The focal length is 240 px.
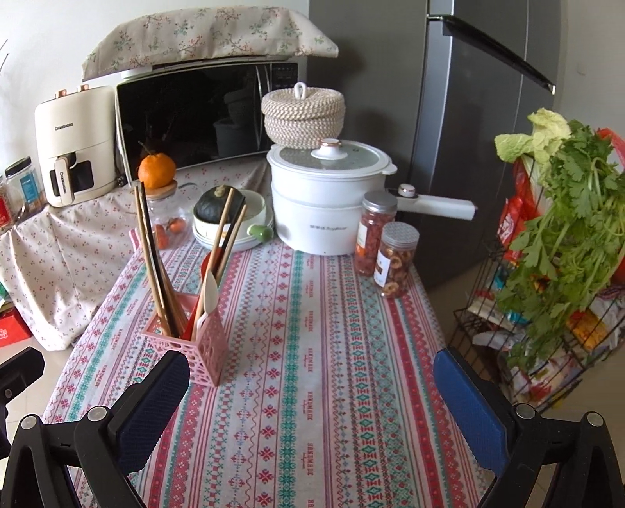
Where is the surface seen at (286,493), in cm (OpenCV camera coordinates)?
(-2.9, 25.1, 23.7)

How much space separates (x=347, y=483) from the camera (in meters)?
0.247

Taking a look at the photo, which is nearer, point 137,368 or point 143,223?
point 143,223

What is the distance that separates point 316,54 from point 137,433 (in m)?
0.776

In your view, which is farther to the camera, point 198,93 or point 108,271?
point 108,271

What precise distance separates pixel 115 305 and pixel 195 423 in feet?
0.940

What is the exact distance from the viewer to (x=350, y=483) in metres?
0.247

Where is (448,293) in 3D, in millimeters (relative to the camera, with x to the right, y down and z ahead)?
(474, 109, 932)

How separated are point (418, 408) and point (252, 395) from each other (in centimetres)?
21.8

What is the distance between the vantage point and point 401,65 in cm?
56.8

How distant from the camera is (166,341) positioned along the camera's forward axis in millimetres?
283

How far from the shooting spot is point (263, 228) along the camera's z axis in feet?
1.724

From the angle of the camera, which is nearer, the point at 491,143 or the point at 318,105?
the point at 318,105

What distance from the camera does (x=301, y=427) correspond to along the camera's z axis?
0.308 meters

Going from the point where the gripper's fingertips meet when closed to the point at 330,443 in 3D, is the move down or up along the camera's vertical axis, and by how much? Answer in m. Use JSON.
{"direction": "down", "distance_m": 0.176}

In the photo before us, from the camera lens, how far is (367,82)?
2.255ft

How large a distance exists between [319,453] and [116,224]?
0.733 meters

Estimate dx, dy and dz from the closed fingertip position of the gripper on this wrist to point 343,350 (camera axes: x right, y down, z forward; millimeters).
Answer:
(42, 92, 277)

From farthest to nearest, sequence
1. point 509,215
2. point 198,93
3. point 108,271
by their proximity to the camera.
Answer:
point 108,271 > point 198,93 > point 509,215

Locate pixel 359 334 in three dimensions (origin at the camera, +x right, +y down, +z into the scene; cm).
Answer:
(7.0, 11.0, 43.0)

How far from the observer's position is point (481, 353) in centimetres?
50.7

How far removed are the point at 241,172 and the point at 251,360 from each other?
566mm

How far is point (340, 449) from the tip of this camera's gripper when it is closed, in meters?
0.241

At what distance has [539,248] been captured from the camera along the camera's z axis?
0.649 feet

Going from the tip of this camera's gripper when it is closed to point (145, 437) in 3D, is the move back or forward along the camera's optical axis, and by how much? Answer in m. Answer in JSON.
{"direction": "back", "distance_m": 0.065}

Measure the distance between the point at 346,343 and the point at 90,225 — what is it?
71.2 cm

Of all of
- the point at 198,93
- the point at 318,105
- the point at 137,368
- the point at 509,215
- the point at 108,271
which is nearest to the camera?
the point at 137,368
